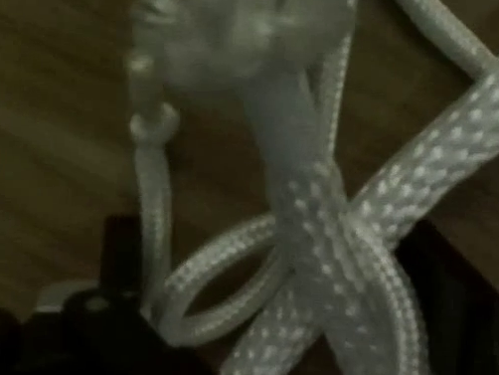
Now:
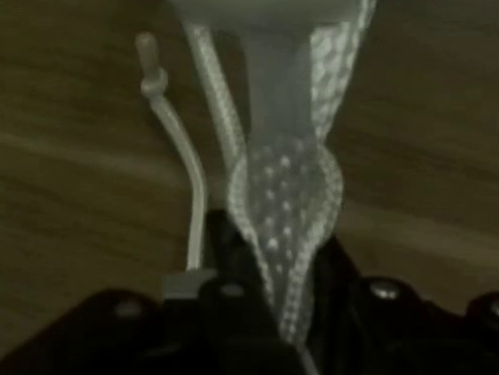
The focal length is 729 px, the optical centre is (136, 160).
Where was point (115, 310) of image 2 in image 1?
on the gripper
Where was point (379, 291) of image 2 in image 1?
on the gripper
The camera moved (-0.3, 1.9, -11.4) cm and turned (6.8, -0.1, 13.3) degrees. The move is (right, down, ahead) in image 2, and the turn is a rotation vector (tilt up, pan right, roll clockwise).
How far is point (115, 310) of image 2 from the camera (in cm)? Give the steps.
In image 1: it moves with the camera, so can't triangulate
Depth ≈ 11.8 cm
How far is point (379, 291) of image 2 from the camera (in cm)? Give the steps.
In image 1: it moves with the camera, so can't triangulate
Depth ≈ 12.7 cm
